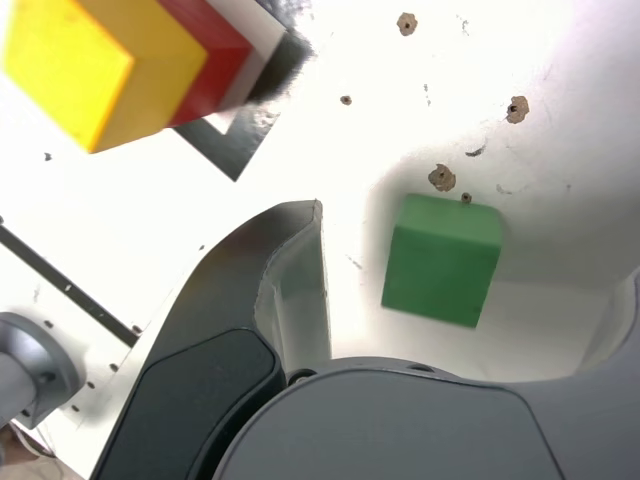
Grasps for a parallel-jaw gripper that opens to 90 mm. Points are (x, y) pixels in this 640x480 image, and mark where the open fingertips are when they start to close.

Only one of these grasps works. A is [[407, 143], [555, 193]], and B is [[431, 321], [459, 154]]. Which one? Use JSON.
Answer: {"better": "B", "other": "slips"}

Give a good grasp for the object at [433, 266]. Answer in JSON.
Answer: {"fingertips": [[374, 234], [512, 259]]}

